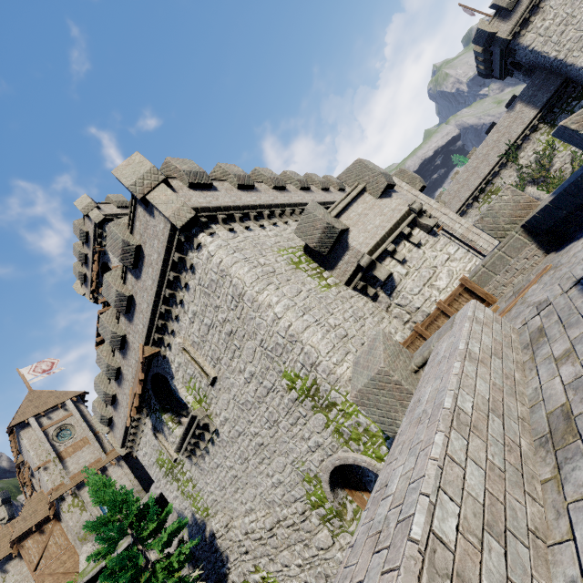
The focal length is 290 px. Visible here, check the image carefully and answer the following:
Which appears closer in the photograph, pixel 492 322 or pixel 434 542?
pixel 434 542

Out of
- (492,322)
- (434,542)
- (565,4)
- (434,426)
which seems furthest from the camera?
(565,4)

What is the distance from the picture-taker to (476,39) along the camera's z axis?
28.6 m

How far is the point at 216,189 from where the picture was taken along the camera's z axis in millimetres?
13883

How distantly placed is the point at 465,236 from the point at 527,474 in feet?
42.0

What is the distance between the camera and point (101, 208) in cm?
2680

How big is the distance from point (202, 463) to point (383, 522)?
649 inches

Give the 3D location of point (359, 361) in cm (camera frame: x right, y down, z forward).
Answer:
(175, 180, 753)

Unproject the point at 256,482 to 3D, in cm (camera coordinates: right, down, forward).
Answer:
(-162, 879, 1343)

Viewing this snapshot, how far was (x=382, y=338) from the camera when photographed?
6.99m

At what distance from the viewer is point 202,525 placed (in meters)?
18.1

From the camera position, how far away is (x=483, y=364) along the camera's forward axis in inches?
163

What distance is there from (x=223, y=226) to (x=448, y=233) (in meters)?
10.5

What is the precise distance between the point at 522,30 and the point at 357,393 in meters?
38.8

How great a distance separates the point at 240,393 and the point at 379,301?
7.19 metres

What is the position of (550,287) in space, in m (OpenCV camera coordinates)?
(5.48, -0.09, 6.16)

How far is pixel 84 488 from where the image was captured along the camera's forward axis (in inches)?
1142

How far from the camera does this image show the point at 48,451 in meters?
29.6

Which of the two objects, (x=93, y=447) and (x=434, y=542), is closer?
(x=434, y=542)

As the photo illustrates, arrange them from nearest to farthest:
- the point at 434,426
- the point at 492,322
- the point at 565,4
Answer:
the point at 434,426, the point at 492,322, the point at 565,4

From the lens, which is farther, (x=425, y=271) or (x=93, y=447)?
(x=93, y=447)

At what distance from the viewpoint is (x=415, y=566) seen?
1777 millimetres

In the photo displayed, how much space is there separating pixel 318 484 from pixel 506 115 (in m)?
39.4
